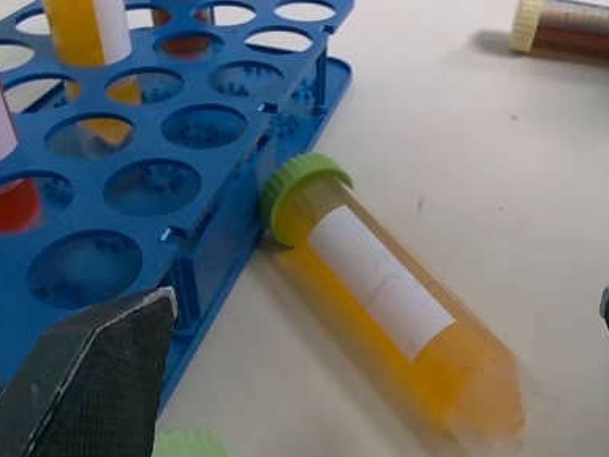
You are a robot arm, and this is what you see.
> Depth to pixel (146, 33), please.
~267 mm.
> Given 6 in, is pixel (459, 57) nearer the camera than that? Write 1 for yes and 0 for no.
0
